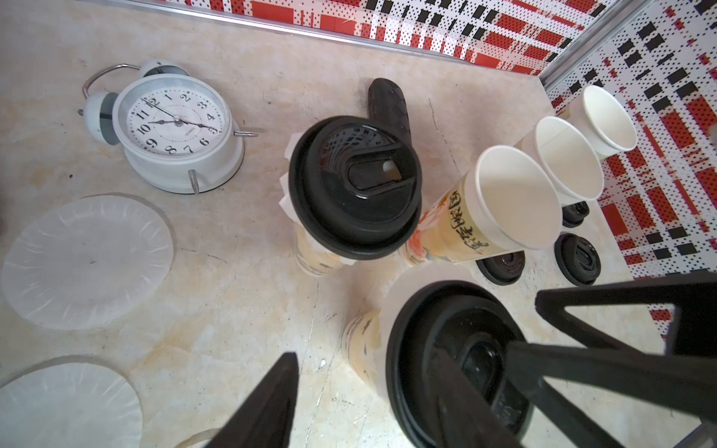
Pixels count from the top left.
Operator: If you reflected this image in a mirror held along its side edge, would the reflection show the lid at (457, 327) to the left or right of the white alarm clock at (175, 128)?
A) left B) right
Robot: A) left
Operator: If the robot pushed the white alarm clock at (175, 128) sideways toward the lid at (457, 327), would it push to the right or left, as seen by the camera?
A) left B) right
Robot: B) right
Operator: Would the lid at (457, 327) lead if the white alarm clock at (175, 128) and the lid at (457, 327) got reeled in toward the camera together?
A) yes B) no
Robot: A) yes
